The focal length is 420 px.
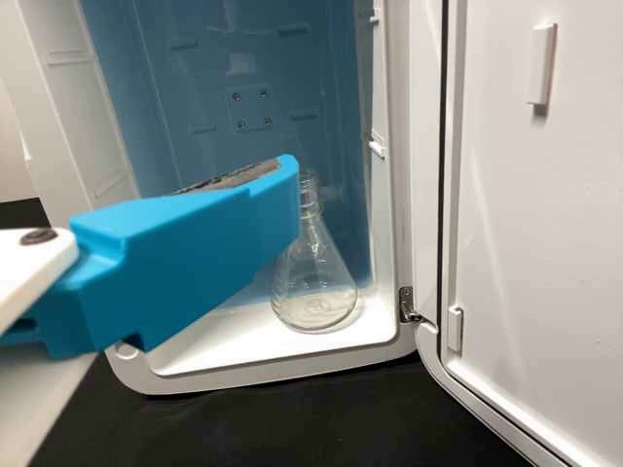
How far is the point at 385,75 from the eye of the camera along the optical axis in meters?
0.268

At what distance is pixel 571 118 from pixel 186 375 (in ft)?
1.081

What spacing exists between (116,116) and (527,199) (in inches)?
12.67

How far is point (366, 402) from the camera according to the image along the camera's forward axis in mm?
340

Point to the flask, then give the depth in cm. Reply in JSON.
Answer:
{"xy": [313, 282], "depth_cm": 36.7}

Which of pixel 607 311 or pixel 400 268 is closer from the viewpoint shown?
pixel 607 311

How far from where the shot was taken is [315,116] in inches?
17.69

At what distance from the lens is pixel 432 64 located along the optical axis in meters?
0.244

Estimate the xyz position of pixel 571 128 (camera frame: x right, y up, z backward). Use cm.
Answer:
(11.8, 4.7, -19.0)

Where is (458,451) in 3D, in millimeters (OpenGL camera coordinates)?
(104, -149, -294)

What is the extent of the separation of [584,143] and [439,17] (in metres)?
0.103

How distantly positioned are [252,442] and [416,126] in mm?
257

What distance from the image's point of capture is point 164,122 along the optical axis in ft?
1.458

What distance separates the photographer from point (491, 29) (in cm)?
21.1

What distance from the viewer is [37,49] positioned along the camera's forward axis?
270mm

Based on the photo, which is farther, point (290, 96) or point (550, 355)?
point (290, 96)

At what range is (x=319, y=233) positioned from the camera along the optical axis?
353 mm
